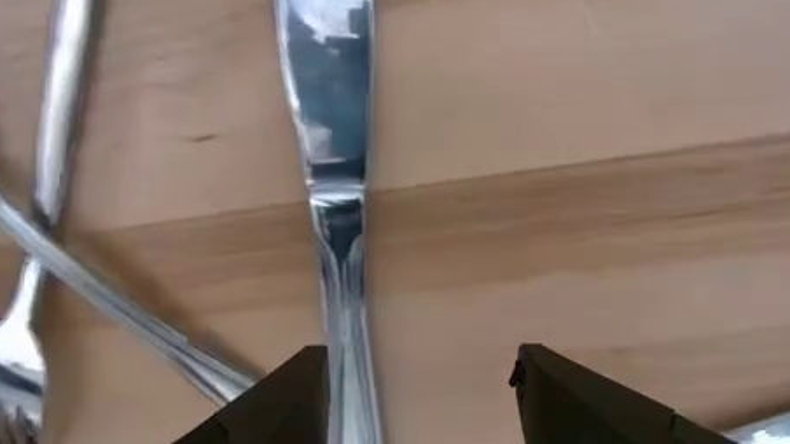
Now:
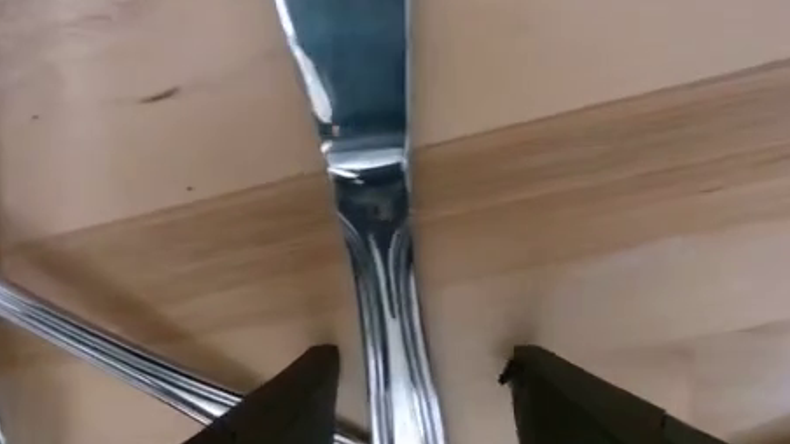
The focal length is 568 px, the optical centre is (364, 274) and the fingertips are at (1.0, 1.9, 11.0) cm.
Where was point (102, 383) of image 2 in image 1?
[130, 347]
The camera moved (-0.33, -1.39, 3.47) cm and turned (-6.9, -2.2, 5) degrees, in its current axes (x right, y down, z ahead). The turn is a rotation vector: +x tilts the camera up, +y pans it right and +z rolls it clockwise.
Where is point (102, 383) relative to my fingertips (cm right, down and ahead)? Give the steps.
Same point in image 1: (130, 347)
Lens distortion: small
Corrected for the turn = (130, 347) rotated by (6.9, 2.2, -5) degrees = (161, 296)
Shift in y = 296 − 383 = -87 px
Pixels from centre = 296 − 274 = 22 px
Depth = (focal length × move down − pixels from centre × move ahead) / shift = (568 × (-1.39) − 22 × 3.47) / (-87) = (-789.52 − 76.34) / (-87) = -865.86 / (-87) = 10.0 cm
Right of the camera = (x − centre x) × depth / focal length = (102 − 364) × 10.0 / 568 = -4.6 cm
Down from the camera = (y − centre y) × depth / focal length = (383 − 274) × 10.0 / 568 = 1.9 cm
From the fingertips = (right, down, depth) − fingertips = (-4.6, 1.9, 10.0) − (1.0, 1.9, 11.0) = (-5.6, 0.0, -1.0) cm
Between the fingers? no
